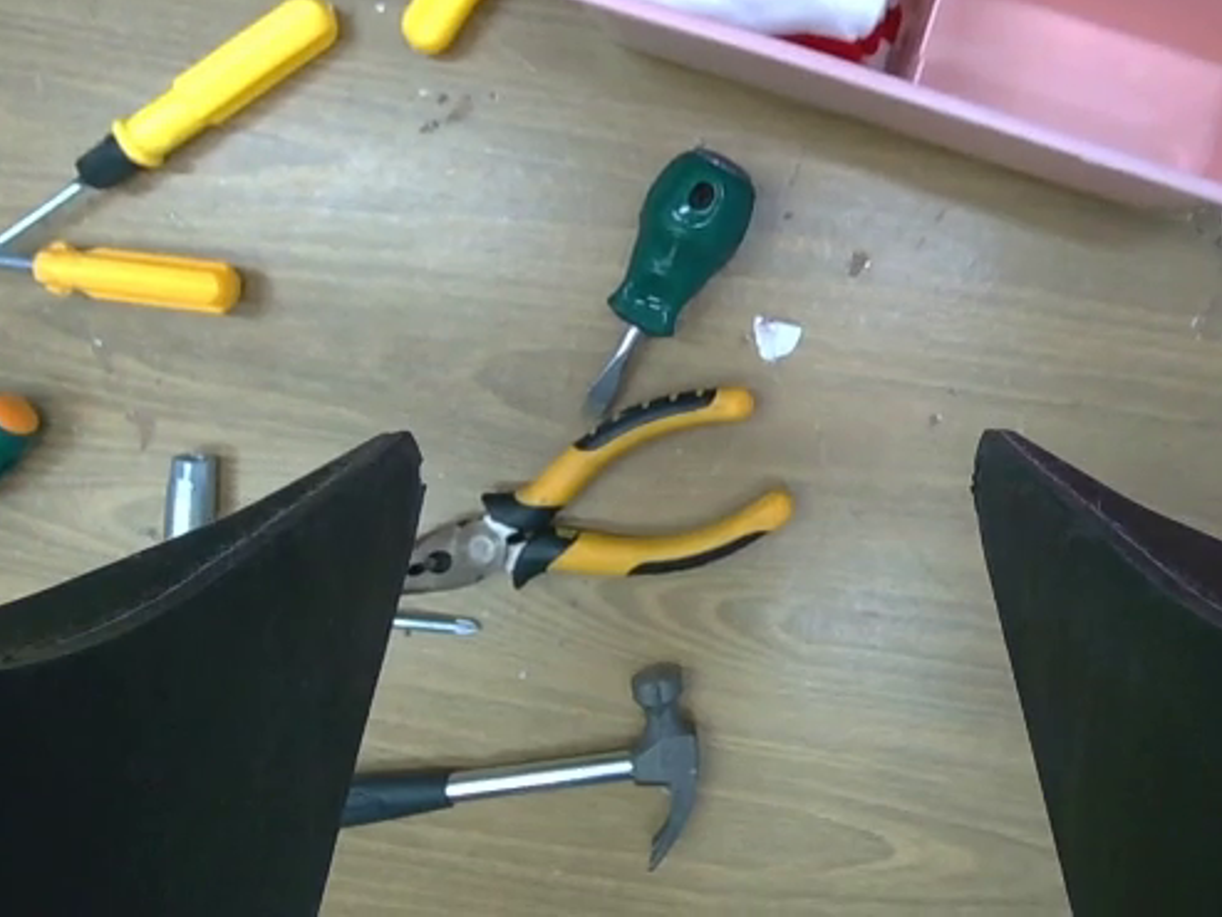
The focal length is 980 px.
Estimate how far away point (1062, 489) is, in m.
0.115
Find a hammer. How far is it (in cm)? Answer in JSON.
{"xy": [581, 764], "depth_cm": 33.2}
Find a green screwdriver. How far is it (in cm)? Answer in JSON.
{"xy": [672, 224], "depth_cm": 30.1}
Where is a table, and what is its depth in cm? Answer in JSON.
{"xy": [1049, 372], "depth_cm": 33.2}
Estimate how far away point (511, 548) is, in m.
0.326
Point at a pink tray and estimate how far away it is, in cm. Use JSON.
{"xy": [1173, 3], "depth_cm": 29.4}
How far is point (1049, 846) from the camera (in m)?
0.337
